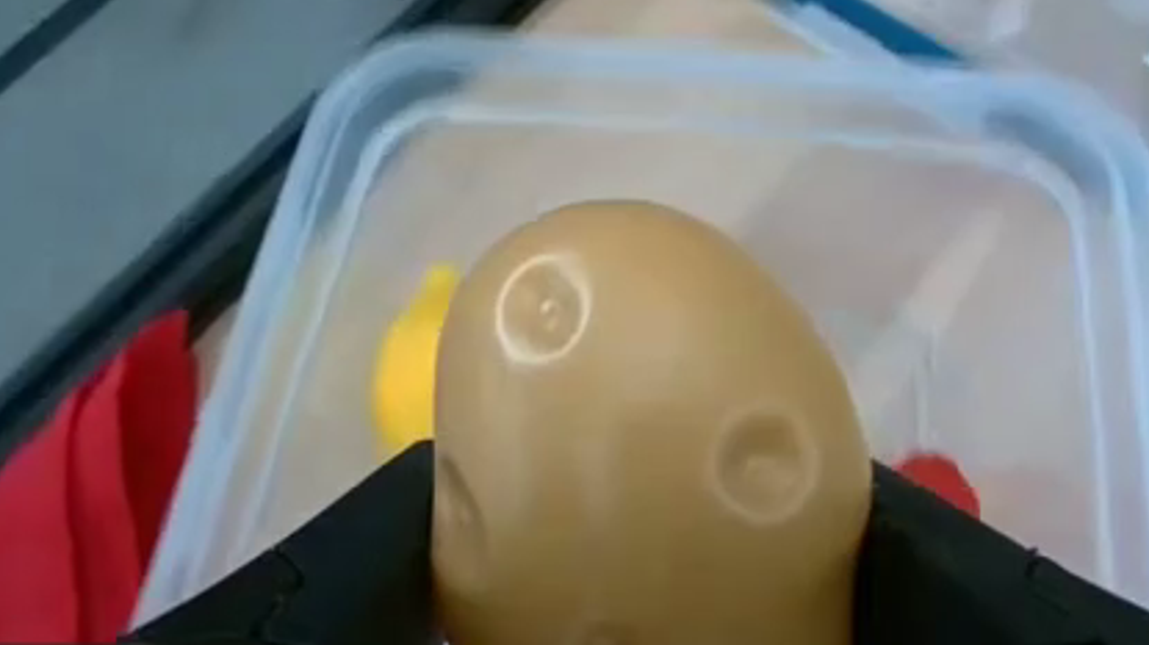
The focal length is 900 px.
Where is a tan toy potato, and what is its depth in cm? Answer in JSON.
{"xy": [652, 502], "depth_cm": 7.3}
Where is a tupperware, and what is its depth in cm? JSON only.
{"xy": [939, 195], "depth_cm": 24.6}
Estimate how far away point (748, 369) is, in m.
0.078
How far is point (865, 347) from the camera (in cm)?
22.9
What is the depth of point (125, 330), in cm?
23.4
